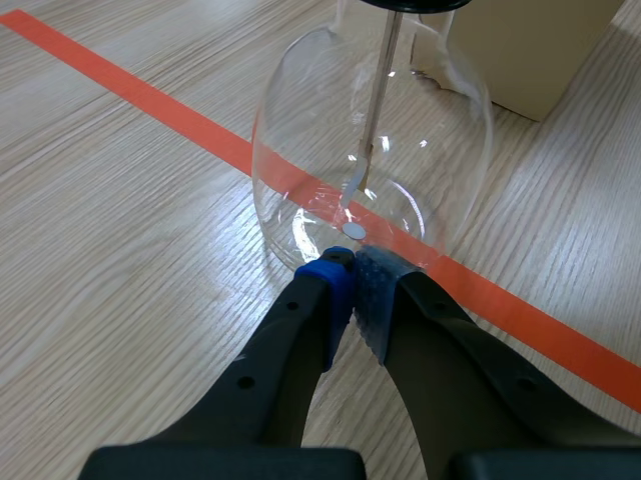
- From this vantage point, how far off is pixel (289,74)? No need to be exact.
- 128 millimeters
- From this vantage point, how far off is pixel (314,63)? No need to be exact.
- 120 millimeters
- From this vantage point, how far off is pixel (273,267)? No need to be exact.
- 187 millimeters
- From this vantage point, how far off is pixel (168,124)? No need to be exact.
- 236 millimeters
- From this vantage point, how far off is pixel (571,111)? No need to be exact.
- 265 millimeters
